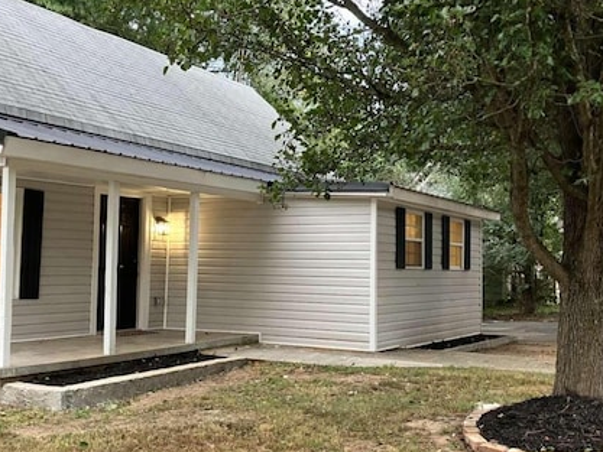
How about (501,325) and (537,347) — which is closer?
(537,347)

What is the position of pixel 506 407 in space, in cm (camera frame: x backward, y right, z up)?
(-564, 171, -152)

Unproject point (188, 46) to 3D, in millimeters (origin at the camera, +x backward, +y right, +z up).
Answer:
(-5304, -865, 1379)

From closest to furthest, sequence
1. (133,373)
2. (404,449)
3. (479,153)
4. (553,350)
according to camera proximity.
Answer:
(404,449) → (479,153) → (133,373) → (553,350)

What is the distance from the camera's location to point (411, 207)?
11554 millimetres

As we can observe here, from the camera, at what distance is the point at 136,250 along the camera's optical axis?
11080mm

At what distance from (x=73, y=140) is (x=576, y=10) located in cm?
578

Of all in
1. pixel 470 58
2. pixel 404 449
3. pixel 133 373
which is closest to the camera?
pixel 470 58

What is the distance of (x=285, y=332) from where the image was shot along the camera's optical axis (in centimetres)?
1095

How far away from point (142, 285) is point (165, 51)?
21.0 feet

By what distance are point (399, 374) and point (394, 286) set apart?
2838 mm

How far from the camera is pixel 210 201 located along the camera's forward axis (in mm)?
11633

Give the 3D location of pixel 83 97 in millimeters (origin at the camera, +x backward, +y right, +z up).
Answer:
(-10496, -3298, 1947)

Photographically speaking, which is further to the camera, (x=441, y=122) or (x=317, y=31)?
(x=317, y=31)

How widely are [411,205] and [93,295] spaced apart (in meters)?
5.23

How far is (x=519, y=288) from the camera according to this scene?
68.4 feet

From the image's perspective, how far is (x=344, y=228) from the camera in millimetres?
10567

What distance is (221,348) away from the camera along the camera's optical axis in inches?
397

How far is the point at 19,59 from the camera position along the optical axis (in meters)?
10.2

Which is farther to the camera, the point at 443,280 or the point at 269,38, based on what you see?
the point at 443,280

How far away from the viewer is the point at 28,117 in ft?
29.1

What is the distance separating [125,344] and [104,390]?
222 cm

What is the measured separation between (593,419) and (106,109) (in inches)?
329
